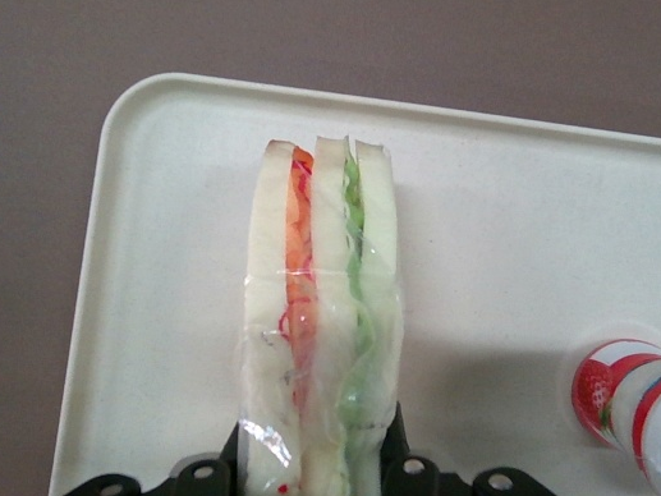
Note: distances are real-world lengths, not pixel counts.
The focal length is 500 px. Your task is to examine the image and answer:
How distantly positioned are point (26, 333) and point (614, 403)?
0.260m

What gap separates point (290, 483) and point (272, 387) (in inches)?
0.96

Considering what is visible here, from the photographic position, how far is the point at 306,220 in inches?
6.12

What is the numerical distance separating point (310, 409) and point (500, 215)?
0.446 ft

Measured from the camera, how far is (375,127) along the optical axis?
0.228m

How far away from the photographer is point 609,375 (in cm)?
19.9

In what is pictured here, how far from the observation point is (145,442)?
0.758ft

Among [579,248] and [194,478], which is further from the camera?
[579,248]

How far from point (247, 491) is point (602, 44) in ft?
0.775

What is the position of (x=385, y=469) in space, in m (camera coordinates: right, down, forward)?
(0.014, 0.056, 0.124)

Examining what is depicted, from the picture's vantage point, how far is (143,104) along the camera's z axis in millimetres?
232

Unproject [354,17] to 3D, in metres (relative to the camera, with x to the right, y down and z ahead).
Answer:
(0.012, -0.108, 0.231)

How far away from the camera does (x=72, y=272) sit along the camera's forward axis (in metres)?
0.239

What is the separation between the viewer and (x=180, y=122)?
232 millimetres

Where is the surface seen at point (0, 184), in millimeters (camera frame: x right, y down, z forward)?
(-156, -30, 241)

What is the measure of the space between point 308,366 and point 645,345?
0.163 m

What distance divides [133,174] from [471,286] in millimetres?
164

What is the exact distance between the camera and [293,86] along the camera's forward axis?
0.763ft

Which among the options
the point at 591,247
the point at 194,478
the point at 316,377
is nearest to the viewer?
the point at 194,478

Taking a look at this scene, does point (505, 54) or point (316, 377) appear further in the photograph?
point (505, 54)

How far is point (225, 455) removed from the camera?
125mm

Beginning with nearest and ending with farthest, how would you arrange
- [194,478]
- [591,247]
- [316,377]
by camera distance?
1. [194,478]
2. [316,377]
3. [591,247]

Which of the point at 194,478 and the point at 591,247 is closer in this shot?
the point at 194,478
